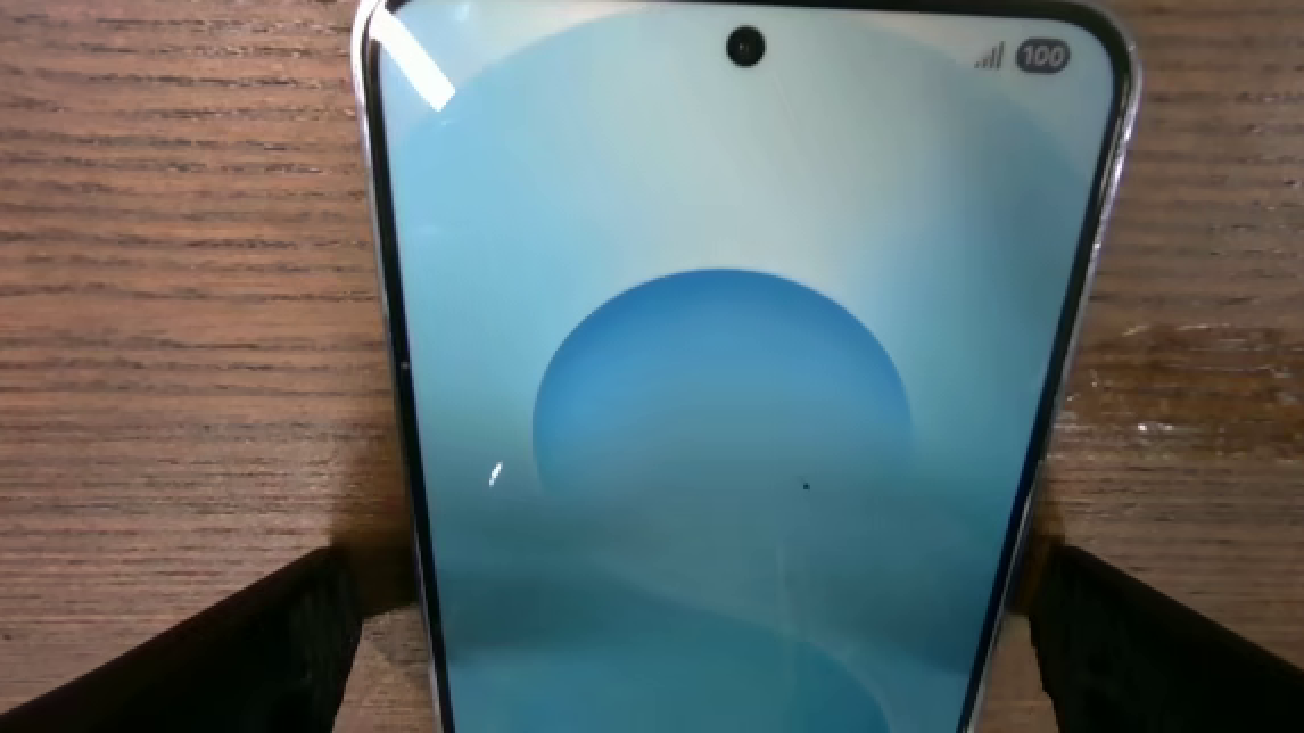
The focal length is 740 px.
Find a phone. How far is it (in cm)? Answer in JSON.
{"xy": [743, 187], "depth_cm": 7.3}
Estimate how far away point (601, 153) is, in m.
0.072
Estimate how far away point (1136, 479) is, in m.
0.090
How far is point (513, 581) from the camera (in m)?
0.092
